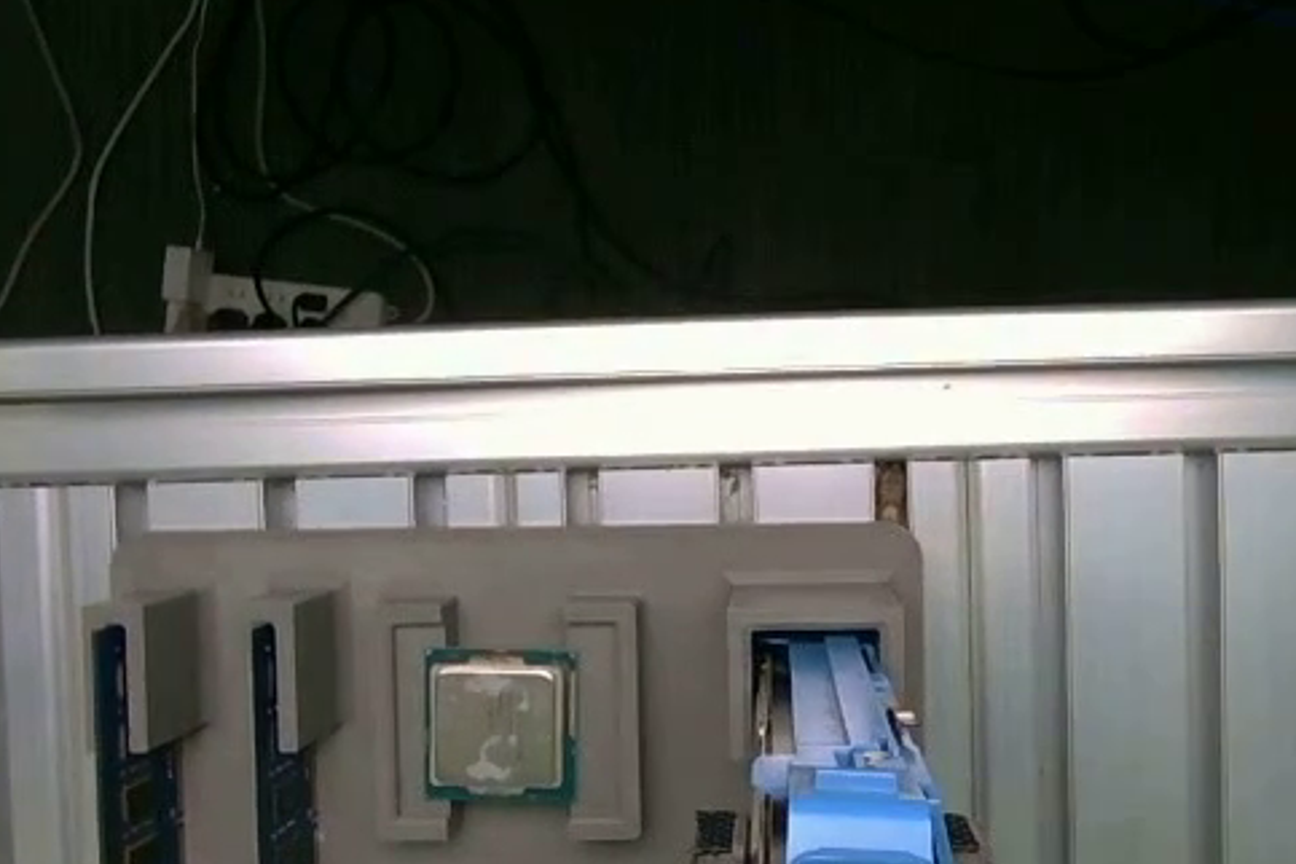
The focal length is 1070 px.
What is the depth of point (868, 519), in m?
0.27
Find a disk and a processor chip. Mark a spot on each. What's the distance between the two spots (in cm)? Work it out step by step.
Disk: at (830, 704), depth ≈ 18.9 cm
Processor chip: at (497, 725), depth ≈ 25.6 cm
Offset across the image ≈ 8.0 cm
Depth offset = 25.6 − 18.9 = 6.7 cm
Distance = √(offset across the image² + depth offset²) = √(8.0² + 6.7²) = 10.4 cm
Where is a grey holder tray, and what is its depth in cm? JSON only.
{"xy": [650, 567], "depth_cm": 26.7}
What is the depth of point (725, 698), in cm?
26.7
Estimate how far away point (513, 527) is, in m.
0.27
